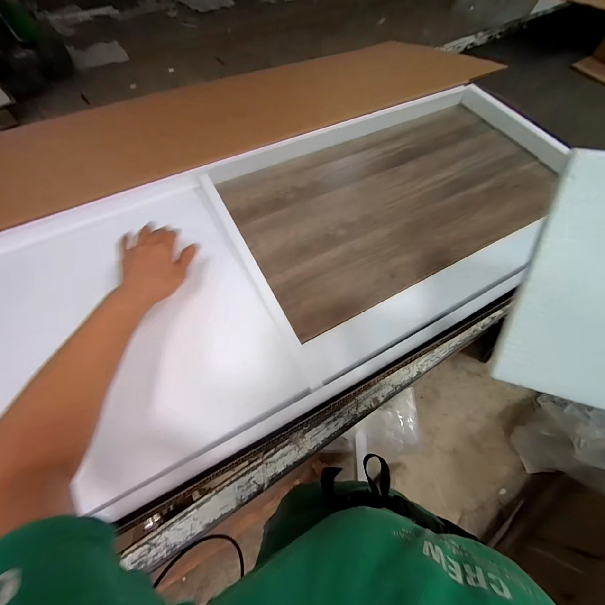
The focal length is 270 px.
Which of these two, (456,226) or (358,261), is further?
(456,226)

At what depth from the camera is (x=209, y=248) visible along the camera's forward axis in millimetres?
489

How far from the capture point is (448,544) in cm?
22.9

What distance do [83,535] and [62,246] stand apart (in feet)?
1.713

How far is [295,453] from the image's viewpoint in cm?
49.8

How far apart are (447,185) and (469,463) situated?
1314 millimetres

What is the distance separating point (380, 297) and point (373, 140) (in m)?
0.495

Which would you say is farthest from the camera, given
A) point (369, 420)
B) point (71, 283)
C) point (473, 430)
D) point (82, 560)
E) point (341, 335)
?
point (473, 430)

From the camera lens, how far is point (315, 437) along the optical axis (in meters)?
0.514

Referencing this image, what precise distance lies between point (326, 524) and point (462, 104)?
1067 mm

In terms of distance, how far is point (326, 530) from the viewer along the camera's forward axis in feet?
0.779

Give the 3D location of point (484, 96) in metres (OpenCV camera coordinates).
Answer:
(0.506, -0.571, 0.747)

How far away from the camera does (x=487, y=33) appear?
1.374m

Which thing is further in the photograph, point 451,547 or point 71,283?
point 71,283

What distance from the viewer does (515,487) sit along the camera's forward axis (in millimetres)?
1230

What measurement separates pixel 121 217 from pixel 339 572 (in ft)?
2.081

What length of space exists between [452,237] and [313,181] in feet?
1.075

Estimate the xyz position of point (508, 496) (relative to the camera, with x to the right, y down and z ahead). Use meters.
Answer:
(0.930, 0.879, 1.217)

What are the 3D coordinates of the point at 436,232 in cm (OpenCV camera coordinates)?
(28.6, -14.9, 57.3)

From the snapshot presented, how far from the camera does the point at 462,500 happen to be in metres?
1.205

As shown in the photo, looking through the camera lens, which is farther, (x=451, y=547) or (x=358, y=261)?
(x=358, y=261)

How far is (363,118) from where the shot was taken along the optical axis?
2.222ft

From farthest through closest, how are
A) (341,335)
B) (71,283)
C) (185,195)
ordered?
(185,195) → (71,283) → (341,335)
